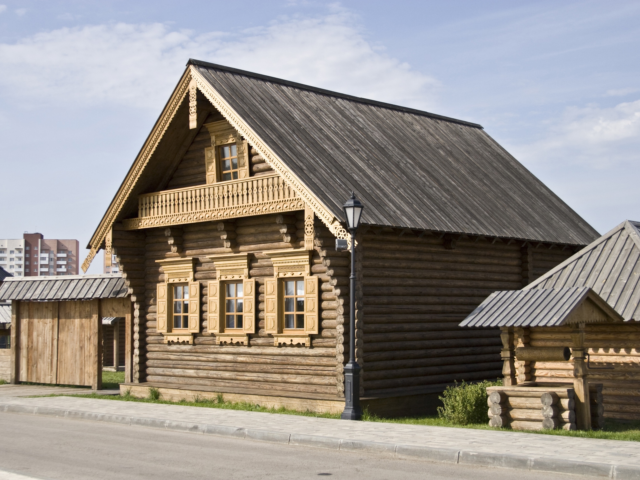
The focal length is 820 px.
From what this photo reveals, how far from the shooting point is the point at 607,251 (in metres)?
17.2

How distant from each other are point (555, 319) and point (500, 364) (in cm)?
729

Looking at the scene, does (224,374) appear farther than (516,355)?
Yes

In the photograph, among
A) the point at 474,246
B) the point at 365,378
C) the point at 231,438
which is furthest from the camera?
the point at 474,246

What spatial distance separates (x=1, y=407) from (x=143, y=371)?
13.7ft

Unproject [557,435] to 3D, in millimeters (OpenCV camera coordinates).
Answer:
(3803, 3129, 13101)

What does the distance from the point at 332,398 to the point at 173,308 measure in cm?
642

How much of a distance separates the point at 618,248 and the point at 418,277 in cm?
433

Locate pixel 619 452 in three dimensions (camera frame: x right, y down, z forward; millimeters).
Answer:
(4028, 2854, 10993)

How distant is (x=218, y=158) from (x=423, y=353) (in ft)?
22.7

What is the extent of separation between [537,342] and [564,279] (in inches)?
67.9

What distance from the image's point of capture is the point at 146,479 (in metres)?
9.88

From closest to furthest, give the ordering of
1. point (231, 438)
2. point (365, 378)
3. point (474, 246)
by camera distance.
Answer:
point (231, 438) < point (365, 378) < point (474, 246)

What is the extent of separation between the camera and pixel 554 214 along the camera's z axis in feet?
79.7

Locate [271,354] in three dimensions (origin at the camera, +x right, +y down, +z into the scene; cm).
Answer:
(-112, 264, 1877)

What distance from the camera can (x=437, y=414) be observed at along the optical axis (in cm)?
1769

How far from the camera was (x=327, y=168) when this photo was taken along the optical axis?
59.6 feet

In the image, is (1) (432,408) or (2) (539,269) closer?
(1) (432,408)

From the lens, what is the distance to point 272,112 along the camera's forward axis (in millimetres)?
19726

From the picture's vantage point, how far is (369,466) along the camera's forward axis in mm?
10959

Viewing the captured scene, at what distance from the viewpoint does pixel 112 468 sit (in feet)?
34.9

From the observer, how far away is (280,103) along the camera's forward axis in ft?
68.0
